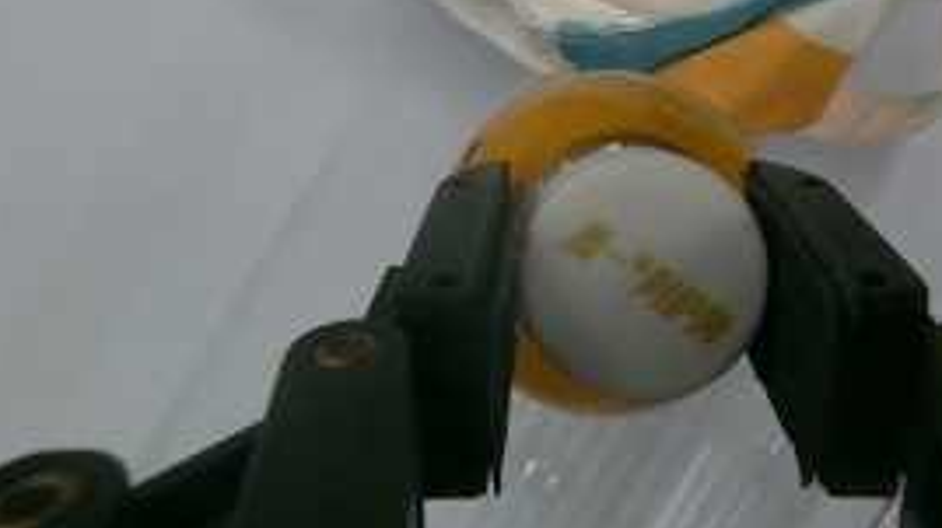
[request] Want the white cap at pixel (642, 250) closer to the image centre? Push it from which side, left or right?
A) left
B) right
[reply] B
[request] Which border of the image, right or left, is farther from the white cap at pixel (642, 250)?
A) left
B) right
[reply] A
